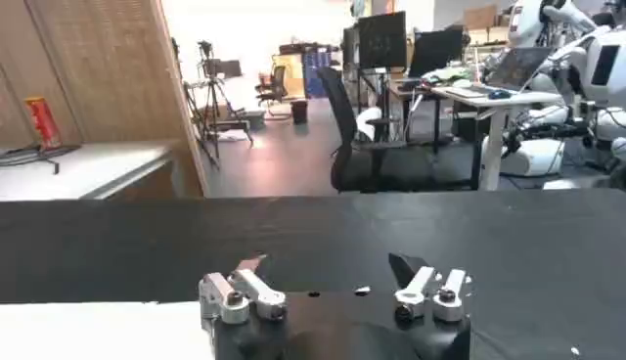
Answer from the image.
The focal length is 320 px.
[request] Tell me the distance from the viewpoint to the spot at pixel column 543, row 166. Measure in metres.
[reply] Around 2.376 metres
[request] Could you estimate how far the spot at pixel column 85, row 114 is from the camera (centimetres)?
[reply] Around 148.2 centimetres
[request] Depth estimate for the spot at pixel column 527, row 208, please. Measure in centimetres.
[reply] Around 51.0 centimetres
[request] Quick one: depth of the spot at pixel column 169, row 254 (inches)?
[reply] Around 19.2 inches
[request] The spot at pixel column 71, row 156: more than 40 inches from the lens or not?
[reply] Yes
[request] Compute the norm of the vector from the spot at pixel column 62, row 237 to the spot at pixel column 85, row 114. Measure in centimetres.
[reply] Around 117.3 centimetres
